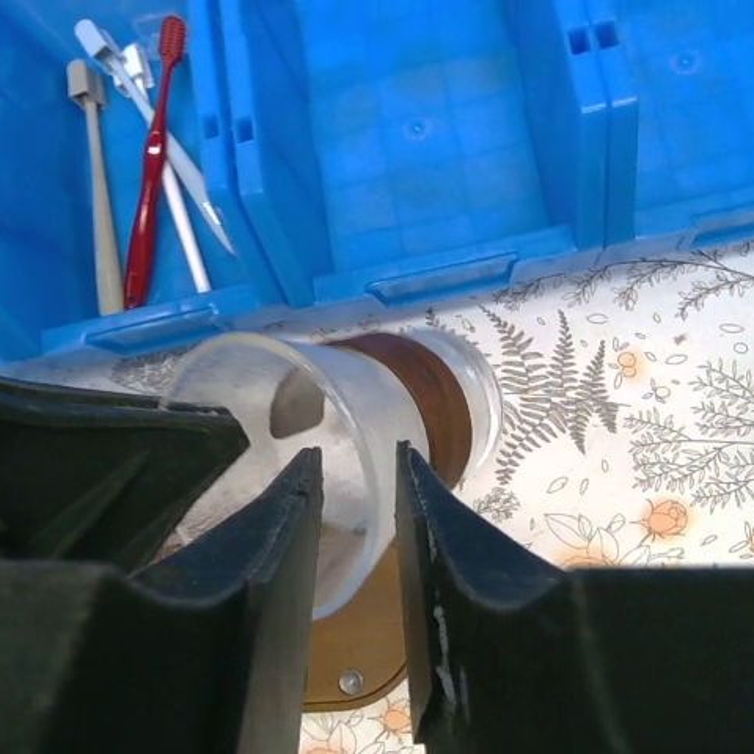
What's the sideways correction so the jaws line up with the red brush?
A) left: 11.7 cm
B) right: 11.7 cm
A)
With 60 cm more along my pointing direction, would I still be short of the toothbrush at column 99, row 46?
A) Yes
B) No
B)
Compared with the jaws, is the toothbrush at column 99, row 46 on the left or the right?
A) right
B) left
B)
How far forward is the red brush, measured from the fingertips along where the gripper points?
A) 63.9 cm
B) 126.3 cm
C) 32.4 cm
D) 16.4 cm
C)
